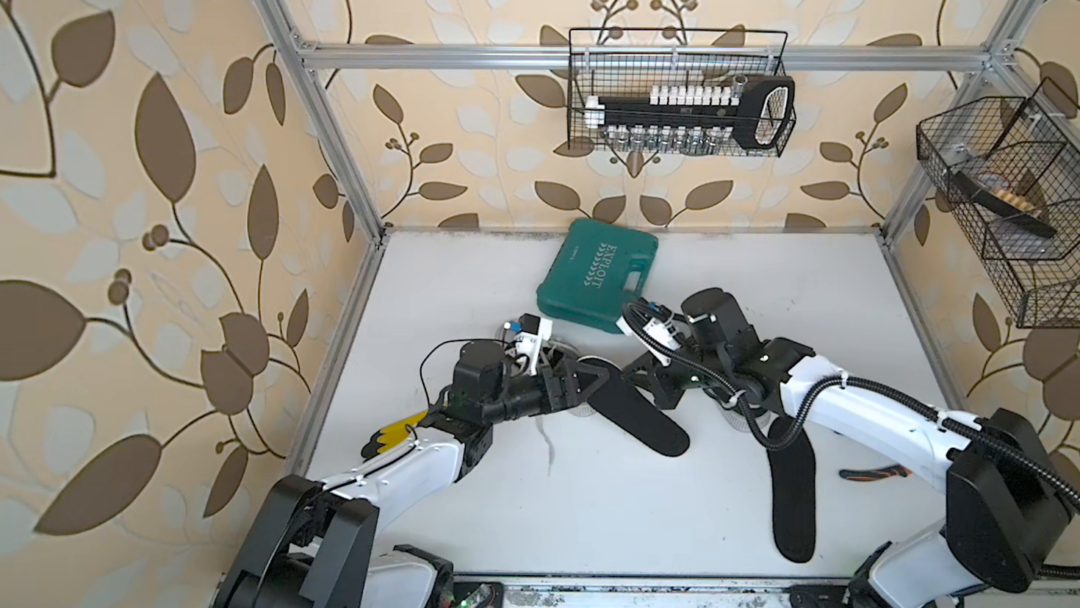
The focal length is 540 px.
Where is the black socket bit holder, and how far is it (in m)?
(760, 114), 0.858 m
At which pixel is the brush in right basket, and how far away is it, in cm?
(998, 193), 76.3 cm
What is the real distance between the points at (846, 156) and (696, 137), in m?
0.412
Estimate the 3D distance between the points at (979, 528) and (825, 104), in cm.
79.7
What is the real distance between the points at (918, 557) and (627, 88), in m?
0.802
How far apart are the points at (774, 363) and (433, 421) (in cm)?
41.4
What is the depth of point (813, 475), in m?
0.869
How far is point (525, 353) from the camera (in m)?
0.777
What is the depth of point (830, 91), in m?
0.991
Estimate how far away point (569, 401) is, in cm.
73.6
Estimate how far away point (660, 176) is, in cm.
114.8
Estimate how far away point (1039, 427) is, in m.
0.856
